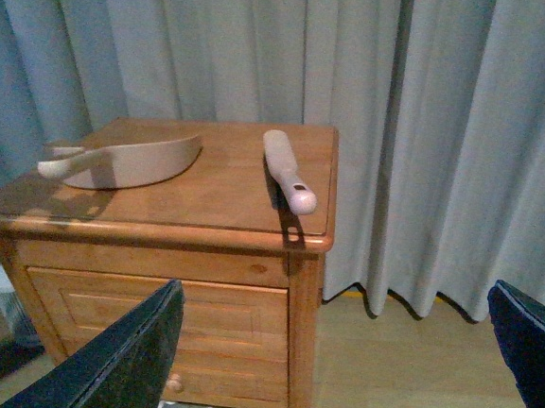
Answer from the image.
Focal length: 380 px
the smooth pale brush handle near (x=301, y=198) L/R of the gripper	Left
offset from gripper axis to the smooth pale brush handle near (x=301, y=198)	0.010 m to the left and 0.090 m down
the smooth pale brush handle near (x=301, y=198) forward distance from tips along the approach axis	0.220 m
